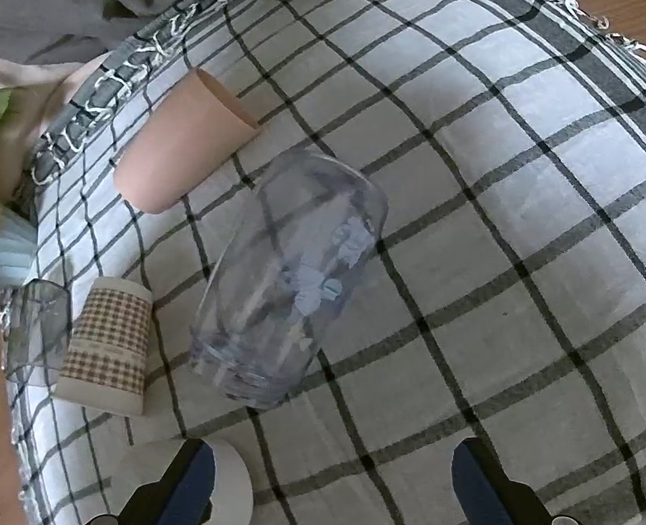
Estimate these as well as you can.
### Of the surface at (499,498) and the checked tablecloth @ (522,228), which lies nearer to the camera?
Going with the surface at (499,498).

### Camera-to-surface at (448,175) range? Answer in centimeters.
That's 23.0 centimetres.

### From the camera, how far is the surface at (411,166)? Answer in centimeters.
Its depth is about 24.3 centimetres.

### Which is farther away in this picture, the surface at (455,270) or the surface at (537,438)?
The farther one is the surface at (455,270).

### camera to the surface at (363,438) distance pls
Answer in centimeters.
19.8 centimetres, roughly.

